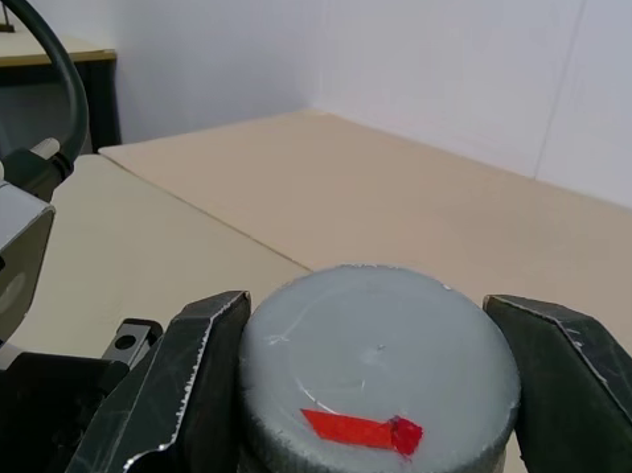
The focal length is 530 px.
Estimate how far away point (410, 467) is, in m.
0.069
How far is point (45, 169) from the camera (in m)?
0.130
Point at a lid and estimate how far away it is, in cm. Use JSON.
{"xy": [376, 374], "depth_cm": 7.9}
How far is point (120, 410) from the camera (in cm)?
6.2
